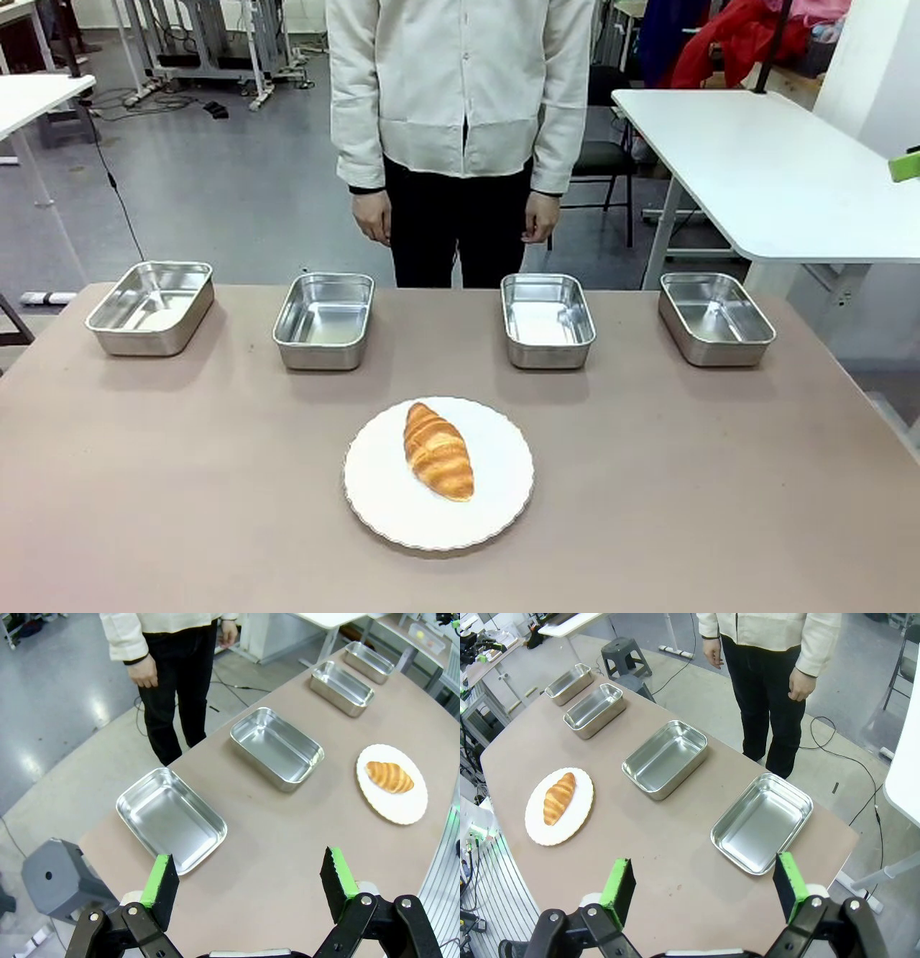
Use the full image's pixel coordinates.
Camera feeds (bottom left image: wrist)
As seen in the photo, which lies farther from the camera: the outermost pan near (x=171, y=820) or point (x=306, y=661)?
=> Point (x=306, y=661).
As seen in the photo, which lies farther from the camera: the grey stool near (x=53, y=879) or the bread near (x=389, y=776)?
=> The grey stool.
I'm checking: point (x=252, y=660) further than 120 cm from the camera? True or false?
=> True.
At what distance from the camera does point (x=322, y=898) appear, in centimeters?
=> The camera is 43.3 cm from point (x=322, y=898).
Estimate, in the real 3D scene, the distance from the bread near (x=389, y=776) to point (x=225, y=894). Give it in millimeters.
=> It's about 445 mm.
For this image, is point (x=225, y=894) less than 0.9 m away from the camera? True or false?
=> True.
